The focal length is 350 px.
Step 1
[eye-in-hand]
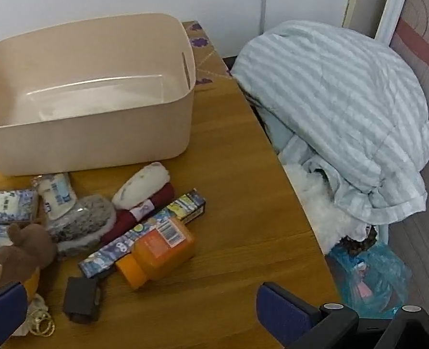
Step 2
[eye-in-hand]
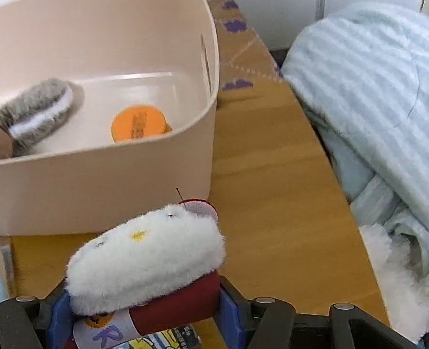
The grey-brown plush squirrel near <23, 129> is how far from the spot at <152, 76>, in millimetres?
146
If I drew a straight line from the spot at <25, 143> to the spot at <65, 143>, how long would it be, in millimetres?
42
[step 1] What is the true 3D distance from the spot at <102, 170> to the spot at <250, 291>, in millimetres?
243
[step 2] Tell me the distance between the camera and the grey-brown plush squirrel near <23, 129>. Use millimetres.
307
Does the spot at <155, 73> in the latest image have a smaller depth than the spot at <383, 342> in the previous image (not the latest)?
no
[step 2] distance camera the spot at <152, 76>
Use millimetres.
367
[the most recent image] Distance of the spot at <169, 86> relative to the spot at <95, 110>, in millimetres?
79
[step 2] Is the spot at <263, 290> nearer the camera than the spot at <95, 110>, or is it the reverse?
spot at <263, 290>
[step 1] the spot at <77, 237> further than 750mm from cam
no
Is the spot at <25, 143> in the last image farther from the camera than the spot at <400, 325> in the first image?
yes
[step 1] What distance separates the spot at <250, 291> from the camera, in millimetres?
374
